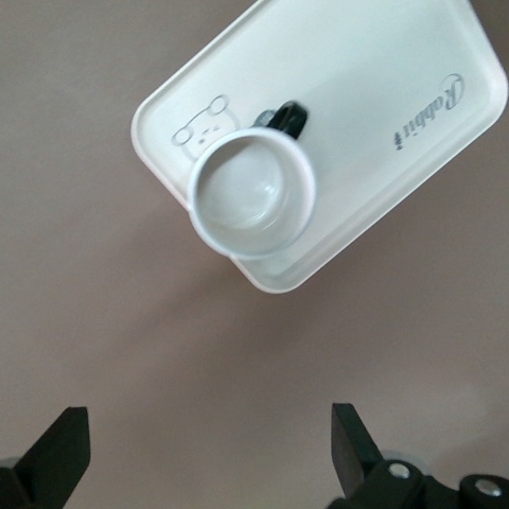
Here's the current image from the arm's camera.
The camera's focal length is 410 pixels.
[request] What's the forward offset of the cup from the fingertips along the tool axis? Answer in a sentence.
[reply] The approach-axis offset between the TCP and the cup is 23.0 cm.
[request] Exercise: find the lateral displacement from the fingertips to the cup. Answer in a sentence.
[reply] The lateral shift required before the jaws line up with the cup is 2.3 cm to the right.
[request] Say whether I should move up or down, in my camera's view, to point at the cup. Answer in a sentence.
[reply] To point right at the cup, the image-frame shift for the gripper is up.
